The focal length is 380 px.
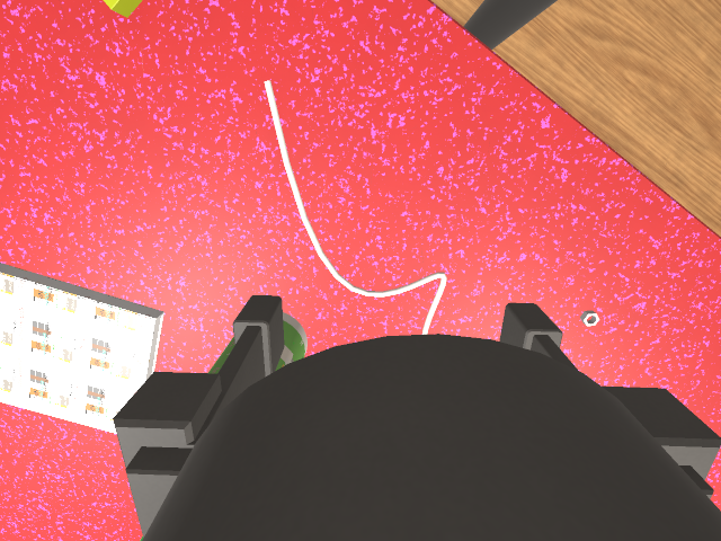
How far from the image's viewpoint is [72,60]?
30.3 cm

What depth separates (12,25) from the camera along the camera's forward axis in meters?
0.30

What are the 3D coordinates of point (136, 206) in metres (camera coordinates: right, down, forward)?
(-0.201, -0.057, 0.341)

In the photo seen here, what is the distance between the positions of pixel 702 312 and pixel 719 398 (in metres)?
0.10

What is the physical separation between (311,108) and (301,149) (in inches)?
1.30

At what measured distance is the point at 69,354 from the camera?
14.76 inches

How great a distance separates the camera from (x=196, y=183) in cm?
33.2

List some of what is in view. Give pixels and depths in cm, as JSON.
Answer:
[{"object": "book", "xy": [72, 348], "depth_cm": 37.3}, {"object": "nut", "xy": [592, 320], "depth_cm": 36.0}]

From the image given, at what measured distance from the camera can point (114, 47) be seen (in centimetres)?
29.9

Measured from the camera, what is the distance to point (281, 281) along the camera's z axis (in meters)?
0.36

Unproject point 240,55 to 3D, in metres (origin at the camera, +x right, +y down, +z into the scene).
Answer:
(-0.094, -0.169, 0.298)

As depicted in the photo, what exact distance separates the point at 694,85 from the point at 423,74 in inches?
46.92

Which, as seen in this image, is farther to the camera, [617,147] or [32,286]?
[617,147]

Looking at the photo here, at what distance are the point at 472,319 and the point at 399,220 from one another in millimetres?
121

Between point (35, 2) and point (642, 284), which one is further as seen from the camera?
point (642, 284)

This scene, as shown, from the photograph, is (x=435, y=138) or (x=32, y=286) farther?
(x=32, y=286)

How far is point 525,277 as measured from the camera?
0.35 m

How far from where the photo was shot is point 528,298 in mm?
357
